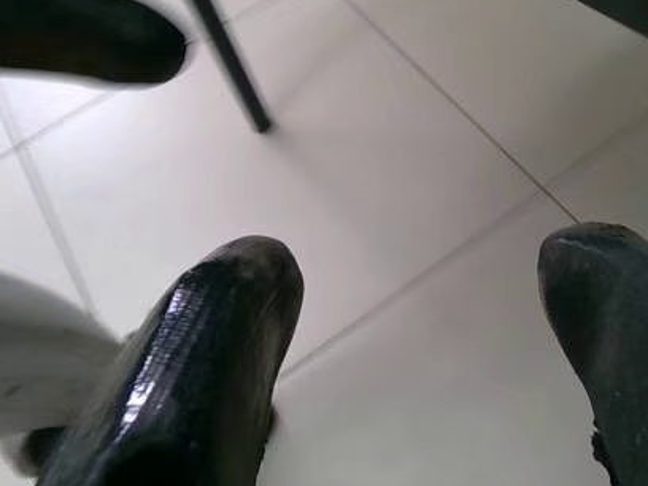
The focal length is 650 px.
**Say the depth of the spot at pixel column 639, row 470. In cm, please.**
7.5

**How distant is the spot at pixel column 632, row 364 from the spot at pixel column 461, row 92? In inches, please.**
33.3

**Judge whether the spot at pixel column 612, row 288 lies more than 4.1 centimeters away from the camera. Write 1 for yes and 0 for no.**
1

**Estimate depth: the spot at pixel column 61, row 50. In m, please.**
0.136

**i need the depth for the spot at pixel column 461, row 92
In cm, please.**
87.5

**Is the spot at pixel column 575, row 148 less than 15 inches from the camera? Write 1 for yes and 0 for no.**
0

